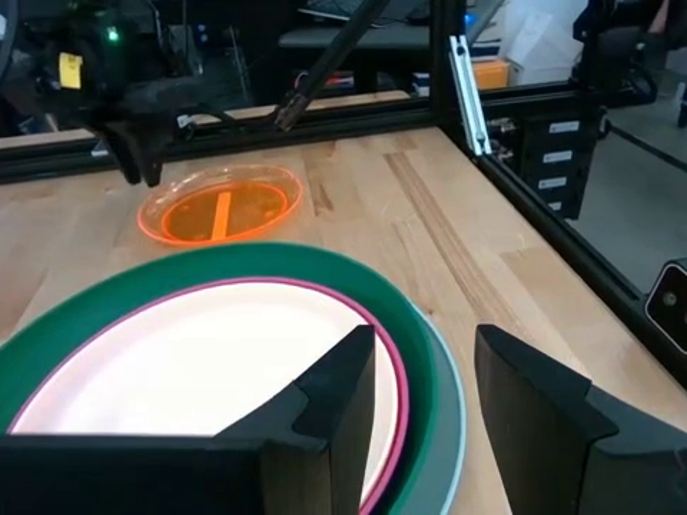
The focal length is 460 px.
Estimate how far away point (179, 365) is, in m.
0.270
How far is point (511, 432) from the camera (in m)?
0.082
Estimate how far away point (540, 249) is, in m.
0.386
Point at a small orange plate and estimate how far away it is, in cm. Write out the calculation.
Location: (228, 202)
Opposite edges: (139, 218), (300, 192)
Apparent span = sqrt((300 - 139)**2 + (218 - 192)**2) = 163 px
Physical span ~ 16.0 cm
Depth = focal length * physical span / apparent span = 460 * 16.0 / 163 = 45.2 cm
